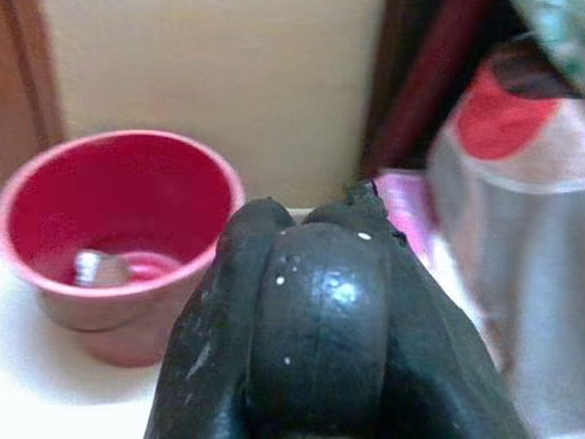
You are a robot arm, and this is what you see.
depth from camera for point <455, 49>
approximately 53.8cm
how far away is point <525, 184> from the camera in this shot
approximately 45.9cm
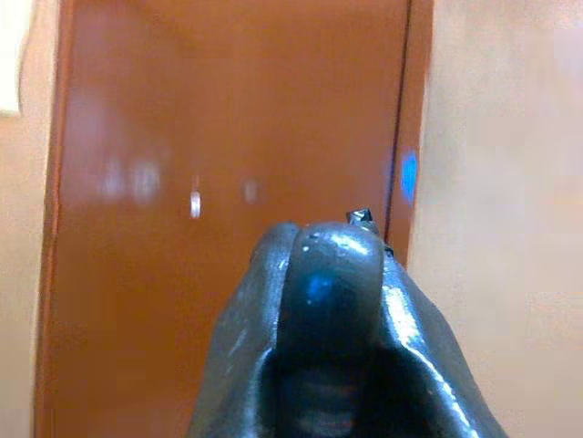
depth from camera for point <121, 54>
approximately 85.2cm
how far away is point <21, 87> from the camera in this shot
approximately 90.4cm
